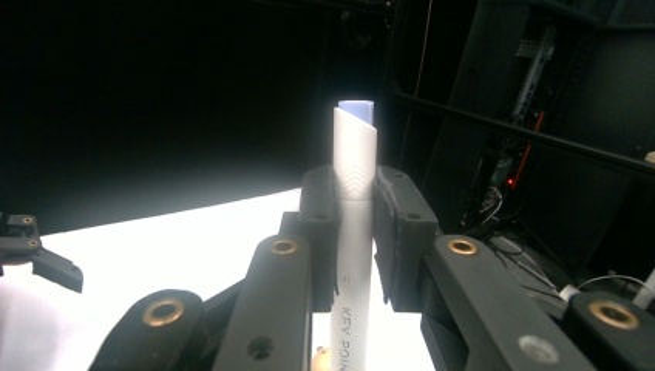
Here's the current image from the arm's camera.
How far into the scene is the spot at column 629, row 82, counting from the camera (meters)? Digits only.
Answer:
1.25
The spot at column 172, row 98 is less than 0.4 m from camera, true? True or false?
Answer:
false
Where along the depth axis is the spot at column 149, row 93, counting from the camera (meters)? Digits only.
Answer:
0.76
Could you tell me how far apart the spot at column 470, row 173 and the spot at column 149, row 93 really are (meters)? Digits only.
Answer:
1.27
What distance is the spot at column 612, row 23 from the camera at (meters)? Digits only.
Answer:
1.34
